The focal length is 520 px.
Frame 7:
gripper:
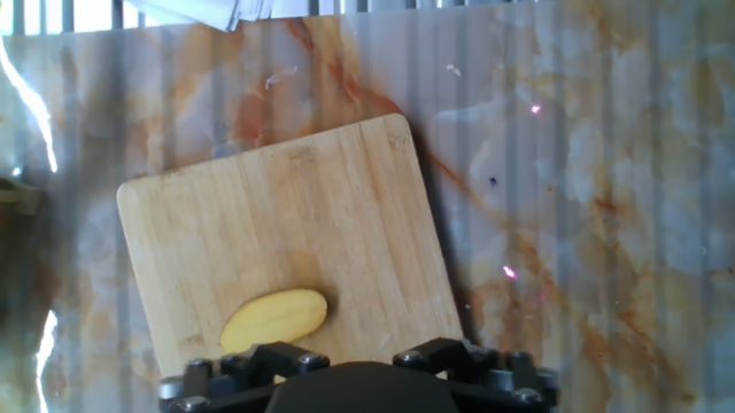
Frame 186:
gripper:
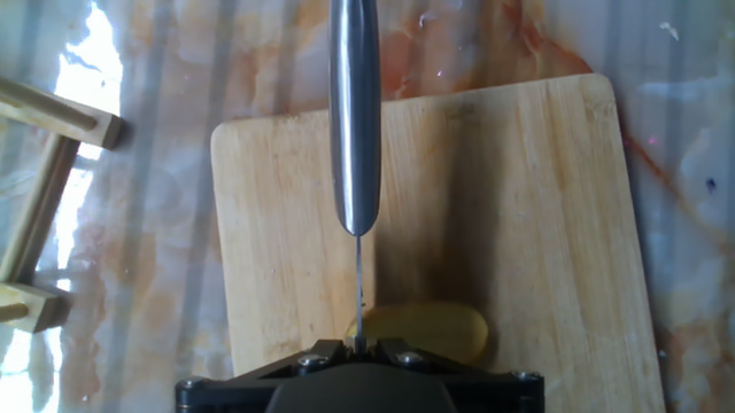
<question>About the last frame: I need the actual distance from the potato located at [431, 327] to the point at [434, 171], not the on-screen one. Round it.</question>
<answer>9 cm</answer>
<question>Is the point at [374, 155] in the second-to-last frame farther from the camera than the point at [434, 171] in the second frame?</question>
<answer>yes</answer>
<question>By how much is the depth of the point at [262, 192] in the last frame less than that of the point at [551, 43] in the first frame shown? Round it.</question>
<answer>14 cm</answer>
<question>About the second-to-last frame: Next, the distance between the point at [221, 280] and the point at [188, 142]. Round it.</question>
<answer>11 cm</answer>
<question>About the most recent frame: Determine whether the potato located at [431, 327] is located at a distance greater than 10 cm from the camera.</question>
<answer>yes</answer>
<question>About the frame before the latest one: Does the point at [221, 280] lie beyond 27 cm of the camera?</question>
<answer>yes</answer>
